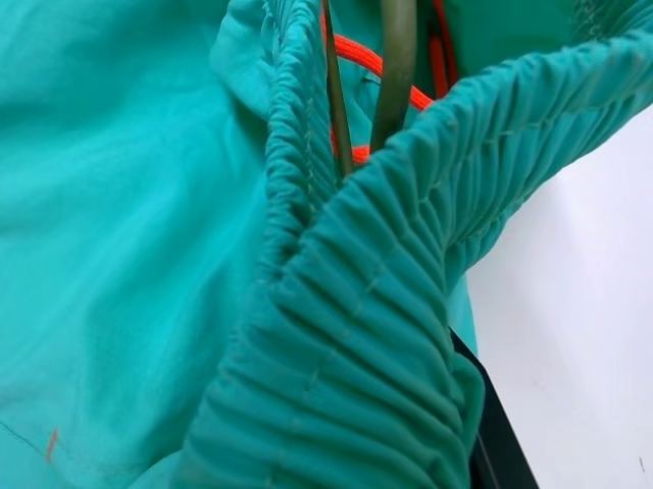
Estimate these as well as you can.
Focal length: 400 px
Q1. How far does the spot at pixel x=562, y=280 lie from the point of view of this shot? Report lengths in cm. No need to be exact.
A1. 18

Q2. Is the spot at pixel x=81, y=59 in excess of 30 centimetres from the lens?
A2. No.

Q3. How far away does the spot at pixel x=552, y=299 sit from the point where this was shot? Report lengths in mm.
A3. 174

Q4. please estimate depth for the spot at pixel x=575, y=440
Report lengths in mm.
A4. 166

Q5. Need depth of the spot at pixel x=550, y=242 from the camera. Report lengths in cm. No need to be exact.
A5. 18

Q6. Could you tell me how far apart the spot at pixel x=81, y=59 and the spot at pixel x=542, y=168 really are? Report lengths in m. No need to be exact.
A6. 0.13

